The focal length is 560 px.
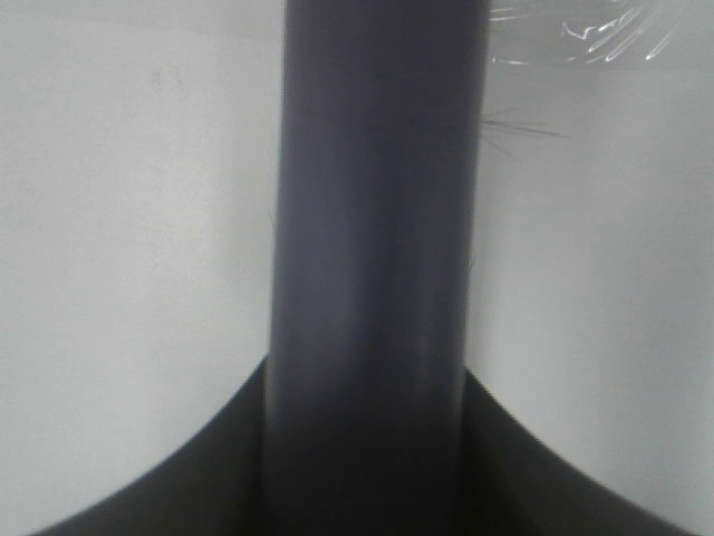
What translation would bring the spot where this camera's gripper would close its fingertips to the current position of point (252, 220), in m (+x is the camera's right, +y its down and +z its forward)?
(-0.036, -0.041, 0.069)

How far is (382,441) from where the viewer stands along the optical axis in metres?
0.091

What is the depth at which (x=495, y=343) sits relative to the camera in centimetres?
20.2

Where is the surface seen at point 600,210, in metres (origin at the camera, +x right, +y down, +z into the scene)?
(0.084, -0.013, 0.195)

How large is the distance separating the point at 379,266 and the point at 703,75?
159mm

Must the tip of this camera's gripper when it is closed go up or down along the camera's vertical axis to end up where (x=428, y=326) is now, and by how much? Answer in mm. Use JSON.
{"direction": "up", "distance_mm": 18}

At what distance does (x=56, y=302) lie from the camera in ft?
0.626

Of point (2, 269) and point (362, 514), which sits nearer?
point (362, 514)

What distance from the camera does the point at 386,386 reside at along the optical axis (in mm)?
91

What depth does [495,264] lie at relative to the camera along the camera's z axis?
7.71 inches

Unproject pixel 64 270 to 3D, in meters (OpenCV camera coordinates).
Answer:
(-0.098, 0.007, 0.189)

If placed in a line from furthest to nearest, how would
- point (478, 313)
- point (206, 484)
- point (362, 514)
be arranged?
point (478, 313), point (362, 514), point (206, 484)

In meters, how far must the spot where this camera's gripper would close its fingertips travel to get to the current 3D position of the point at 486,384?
0.098

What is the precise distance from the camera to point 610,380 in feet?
0.679

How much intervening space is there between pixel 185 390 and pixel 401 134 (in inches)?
5.67

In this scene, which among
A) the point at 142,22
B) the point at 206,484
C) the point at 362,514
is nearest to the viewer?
the point at 206,484

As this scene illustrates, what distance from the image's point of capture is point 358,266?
91 millimetres

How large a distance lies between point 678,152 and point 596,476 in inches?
4.83

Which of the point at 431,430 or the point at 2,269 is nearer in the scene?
the point at 431,430

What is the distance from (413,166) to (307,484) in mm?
55

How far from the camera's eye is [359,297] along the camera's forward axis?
0.091 meters

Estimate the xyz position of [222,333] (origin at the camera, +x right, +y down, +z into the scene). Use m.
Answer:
(-0.047, 0.030, 0.196)

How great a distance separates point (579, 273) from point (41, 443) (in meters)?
0.200

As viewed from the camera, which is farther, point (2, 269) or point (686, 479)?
point (686, 479)

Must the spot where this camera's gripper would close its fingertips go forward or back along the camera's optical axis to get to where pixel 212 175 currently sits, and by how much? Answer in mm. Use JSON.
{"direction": "forward", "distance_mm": 65}

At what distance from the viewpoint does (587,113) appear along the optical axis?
0.616 feet
